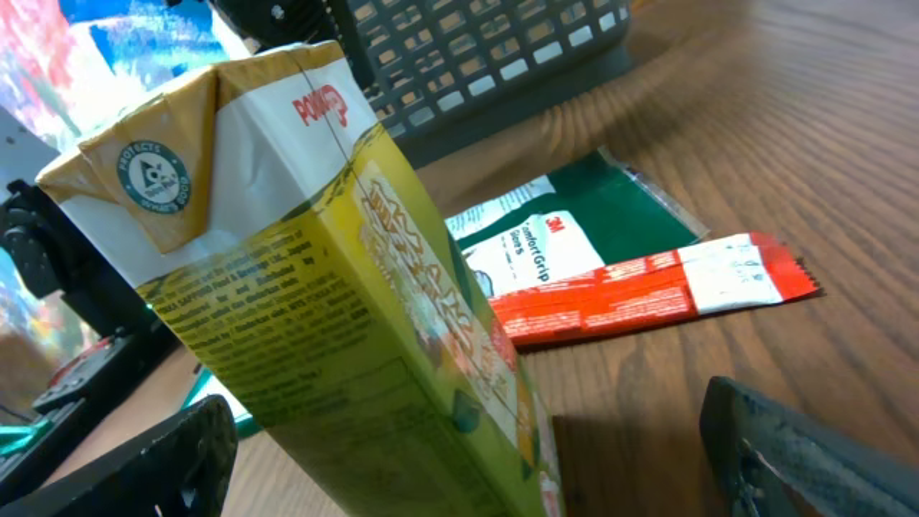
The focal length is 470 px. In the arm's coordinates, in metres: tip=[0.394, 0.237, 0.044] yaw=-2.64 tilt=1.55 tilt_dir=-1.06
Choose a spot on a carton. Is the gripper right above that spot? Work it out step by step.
Carton: at (244, 194)
Going straight down, the gripper lands at: (454, 427)
Offset right in the picture ≈ -0.006 m
Offset up in the picture ≈ -0.004 m
Picture right, in the arm's axes = (cos(yaw), sin(yaw)) = (cos(-2.64), sin(-2.64)) = (-0.877, -0.481)
Picture up, in the arm's axes = (-sin(yaw), cos(yaw)) = (0.481, -0.877)
Move = offset right · picture right + offset up · picture up = -0.006 · (-0.877, -0.481) + (-0.004) · (0.481, -0.877) = (0.003, 0.006) m
New position = tip + move = (0.394, 0.237) + (0.003, 0.006) = (0.397, 0.243) m
Length of the move = √(0.003² + 0.006²) = 0.007 m
Lined up (within 0.02 m)? 0.007 < 0.02, so yes
